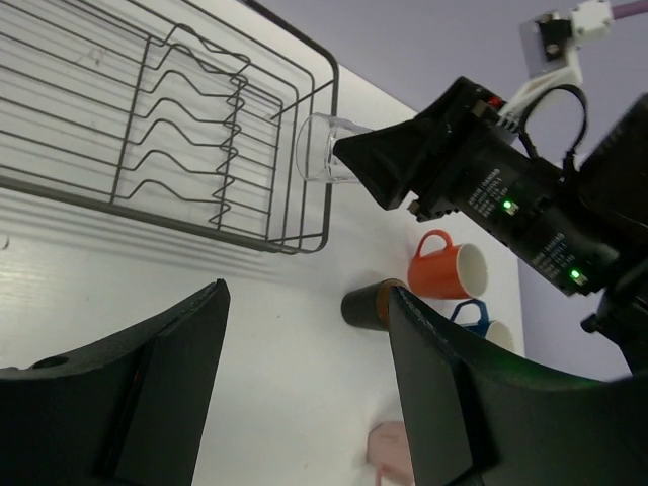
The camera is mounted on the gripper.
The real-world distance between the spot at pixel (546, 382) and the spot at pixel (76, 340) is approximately 39.5cm.
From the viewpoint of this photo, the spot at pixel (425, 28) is 56.7cm away.
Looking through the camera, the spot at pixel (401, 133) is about 28.3cm away.
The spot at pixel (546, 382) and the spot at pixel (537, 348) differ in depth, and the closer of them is the spot at pixel (546, 382).
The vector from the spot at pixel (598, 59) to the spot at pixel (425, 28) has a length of 27.6cm.
